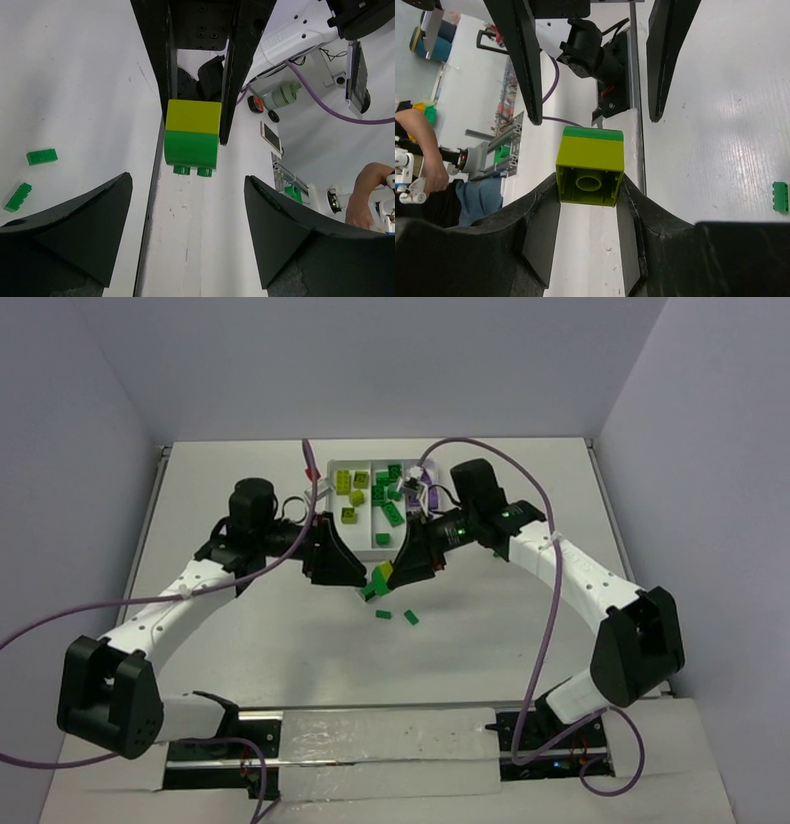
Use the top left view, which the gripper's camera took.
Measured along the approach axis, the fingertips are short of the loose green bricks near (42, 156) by 10.7 cm.
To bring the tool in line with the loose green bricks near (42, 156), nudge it left.
